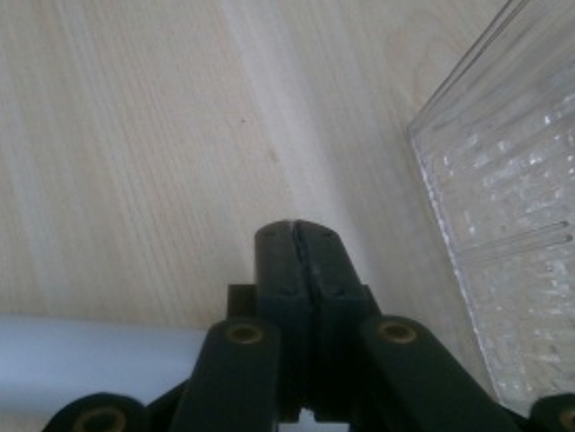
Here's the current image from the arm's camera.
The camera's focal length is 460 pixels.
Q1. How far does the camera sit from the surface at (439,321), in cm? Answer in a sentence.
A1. Relative to the camera, the surface at (439,321) sits at a depth of 14.6 cm.

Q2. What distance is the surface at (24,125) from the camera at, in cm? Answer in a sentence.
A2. The distance from the camera to the surface at (24,125) is 13.8 cm.

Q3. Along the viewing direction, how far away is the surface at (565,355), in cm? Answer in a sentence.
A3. The range from the camera to the surface at (565,355) is 10.9 cm.

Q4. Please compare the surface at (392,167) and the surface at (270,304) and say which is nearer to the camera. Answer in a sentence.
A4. Of the surface at (392,167) and the surface at (270,304), the shallower in depth is the surface at (270,304).

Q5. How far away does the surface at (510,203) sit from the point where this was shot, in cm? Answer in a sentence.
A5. The distance between the lens and the surface at (510,203) is 11.5 cm.

